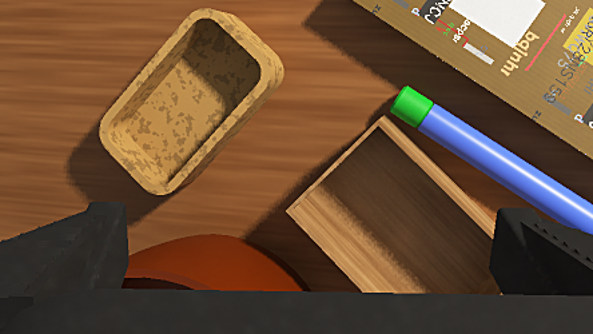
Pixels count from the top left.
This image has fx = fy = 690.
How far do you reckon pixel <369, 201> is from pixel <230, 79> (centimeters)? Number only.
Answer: 7.8
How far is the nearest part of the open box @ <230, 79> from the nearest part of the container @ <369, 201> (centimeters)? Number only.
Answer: 3.9
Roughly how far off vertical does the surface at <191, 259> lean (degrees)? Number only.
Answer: 2
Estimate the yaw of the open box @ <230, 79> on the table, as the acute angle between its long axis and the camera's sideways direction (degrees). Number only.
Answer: 47
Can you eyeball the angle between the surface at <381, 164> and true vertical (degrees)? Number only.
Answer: 90
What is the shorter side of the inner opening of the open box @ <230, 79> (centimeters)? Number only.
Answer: 3.7
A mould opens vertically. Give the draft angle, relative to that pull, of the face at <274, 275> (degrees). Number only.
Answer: 5
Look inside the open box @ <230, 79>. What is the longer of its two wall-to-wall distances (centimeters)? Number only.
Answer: 6.9
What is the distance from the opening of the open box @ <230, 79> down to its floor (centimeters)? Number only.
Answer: 2.0
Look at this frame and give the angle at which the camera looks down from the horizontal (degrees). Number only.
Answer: 76
